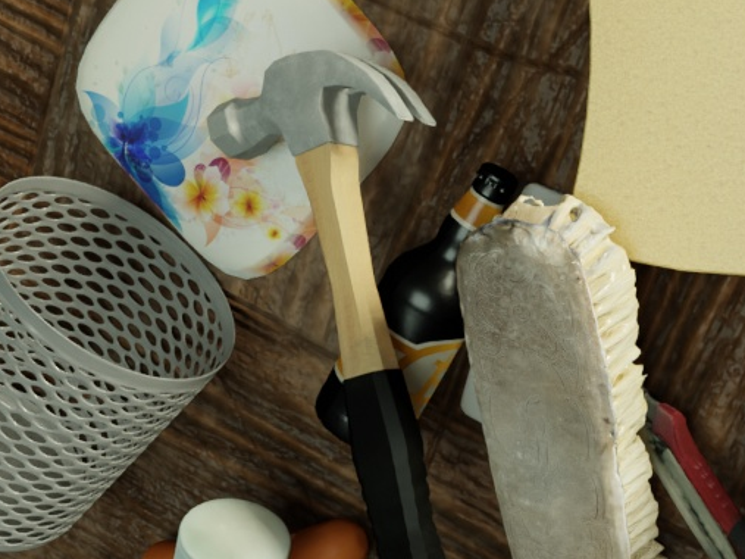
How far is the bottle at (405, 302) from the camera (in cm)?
78.1
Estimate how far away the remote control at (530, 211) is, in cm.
78.7
